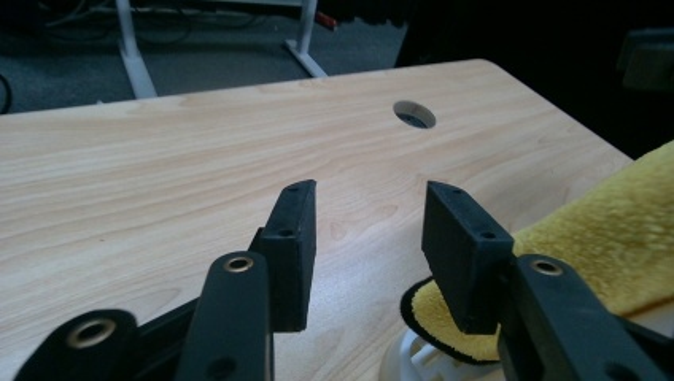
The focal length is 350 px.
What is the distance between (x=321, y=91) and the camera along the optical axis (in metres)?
0.360

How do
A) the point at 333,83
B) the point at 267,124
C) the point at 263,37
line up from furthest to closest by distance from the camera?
the point at 263,37 > the point at 333,83 > the point at 267,124

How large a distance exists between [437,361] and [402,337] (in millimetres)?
28

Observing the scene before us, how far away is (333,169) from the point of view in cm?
28.4

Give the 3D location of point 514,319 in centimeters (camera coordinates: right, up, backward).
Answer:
(3.5, -2.6, -6.9)

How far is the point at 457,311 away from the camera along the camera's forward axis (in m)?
0.081

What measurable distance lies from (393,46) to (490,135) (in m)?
1.923

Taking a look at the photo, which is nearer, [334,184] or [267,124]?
[334,184]

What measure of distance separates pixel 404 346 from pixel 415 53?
1.419 meters

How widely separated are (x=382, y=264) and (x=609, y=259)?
149mm

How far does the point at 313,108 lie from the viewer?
33.5 centimetres

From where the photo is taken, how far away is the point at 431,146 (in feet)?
1.118

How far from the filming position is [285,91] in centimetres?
34.2

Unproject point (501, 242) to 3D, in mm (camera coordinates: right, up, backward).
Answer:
(34, -11, -72)

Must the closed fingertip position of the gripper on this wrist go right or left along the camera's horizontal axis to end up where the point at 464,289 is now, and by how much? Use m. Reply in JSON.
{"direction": "right", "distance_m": 0.019}

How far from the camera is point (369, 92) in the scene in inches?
15.05

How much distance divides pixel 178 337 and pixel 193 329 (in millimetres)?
15

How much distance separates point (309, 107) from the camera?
0.334 m

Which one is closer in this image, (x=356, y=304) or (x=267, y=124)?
(x=356, y=304)

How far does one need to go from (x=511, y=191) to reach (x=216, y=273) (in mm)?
320

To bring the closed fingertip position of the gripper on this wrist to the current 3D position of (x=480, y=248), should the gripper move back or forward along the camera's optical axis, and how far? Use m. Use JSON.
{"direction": "back", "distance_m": 0.041}

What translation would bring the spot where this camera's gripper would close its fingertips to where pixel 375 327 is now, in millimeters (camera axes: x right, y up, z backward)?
(13, -73, -88)

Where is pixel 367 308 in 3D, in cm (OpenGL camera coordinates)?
(1.8, -7.1, -20.8)

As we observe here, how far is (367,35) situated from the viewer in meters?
2.125

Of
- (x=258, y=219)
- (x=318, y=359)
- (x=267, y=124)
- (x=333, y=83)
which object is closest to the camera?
(x=318, y=359)

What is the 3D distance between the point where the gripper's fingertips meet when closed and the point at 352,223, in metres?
0.138

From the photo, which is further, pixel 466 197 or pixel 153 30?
pixel 153 30
